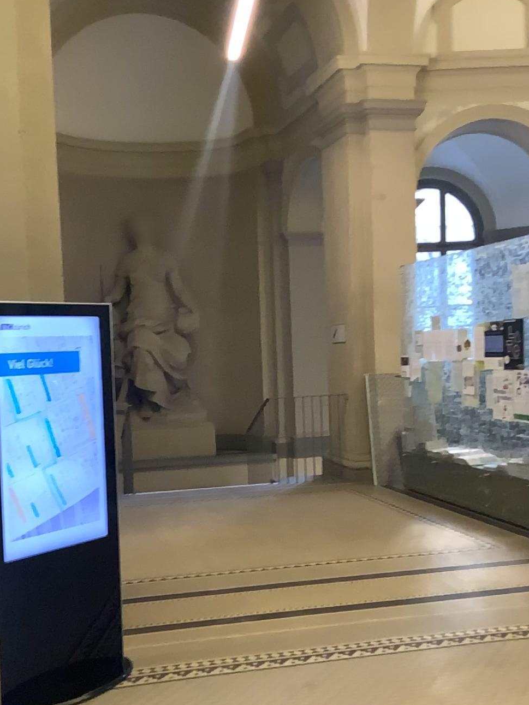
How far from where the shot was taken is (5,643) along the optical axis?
11.9 feet

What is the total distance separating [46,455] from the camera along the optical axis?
13.2 feet

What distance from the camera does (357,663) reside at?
13.8 feet

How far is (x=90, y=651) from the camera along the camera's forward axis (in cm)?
405

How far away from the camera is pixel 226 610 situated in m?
4.94
